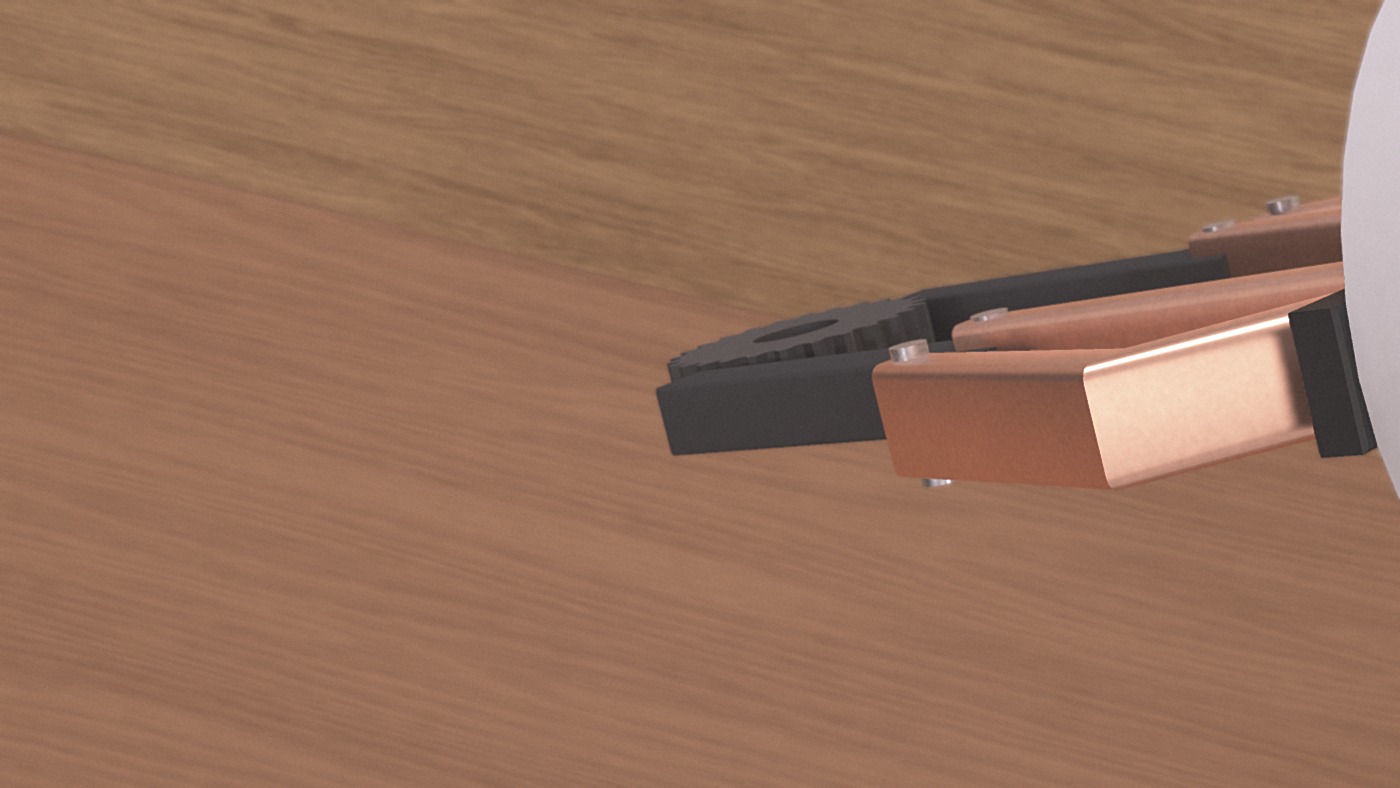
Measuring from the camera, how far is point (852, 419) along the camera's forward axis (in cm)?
34.8

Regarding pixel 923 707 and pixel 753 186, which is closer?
pixel 923 707

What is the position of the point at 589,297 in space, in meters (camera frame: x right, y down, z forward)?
(-0.027, -0.023, 0.677)

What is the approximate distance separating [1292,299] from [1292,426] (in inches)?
0.86

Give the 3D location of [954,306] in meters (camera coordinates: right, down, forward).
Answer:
(0.036, -0.012, 0.396)

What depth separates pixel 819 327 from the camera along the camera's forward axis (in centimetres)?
39.9

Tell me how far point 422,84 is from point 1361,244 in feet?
5.099

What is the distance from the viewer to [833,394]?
349 mm

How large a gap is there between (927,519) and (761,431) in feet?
0.957

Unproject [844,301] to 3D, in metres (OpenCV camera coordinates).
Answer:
(0.089, -0.057, 1.722)

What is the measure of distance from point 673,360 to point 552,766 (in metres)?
0.244

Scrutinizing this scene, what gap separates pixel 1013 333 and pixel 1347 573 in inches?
13.13

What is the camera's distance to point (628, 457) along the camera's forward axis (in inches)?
25.88

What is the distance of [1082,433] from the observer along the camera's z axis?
28.8 centimetres

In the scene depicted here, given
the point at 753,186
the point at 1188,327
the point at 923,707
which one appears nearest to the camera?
the point at 1188,327

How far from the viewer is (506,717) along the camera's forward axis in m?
0.629

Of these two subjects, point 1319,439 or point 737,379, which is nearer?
point 1319,439

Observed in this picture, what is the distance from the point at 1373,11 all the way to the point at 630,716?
130.3cm

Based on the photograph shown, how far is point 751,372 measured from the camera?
14.38 inches

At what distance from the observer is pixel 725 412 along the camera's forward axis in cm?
36.5

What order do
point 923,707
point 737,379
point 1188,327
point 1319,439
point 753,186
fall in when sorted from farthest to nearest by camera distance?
point 753,186, point 923,707, point 737,379, point 1188,327, point 1319,439

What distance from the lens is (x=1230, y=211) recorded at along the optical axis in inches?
68.68
